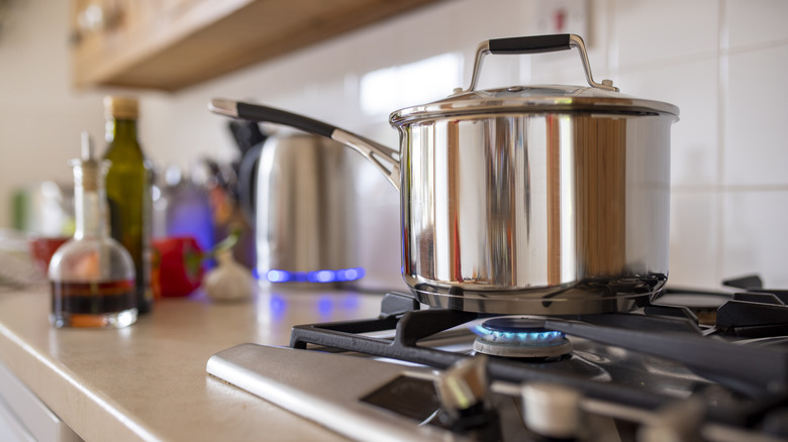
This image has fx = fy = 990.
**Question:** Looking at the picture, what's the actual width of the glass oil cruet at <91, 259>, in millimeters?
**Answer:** Roughly 79 millimeters.

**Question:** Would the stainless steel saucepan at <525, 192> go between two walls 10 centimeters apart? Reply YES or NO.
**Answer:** NO

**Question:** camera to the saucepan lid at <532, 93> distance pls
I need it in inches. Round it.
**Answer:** Around 28 inches.

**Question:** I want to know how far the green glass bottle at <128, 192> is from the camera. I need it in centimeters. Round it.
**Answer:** Roughly 112 centimeters from the viewpoint.

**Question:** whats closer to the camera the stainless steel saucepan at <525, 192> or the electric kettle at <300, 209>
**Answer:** The stainless steel saucepan is in front.

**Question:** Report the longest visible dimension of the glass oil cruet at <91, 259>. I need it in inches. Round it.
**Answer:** I'd guess 8 inches.

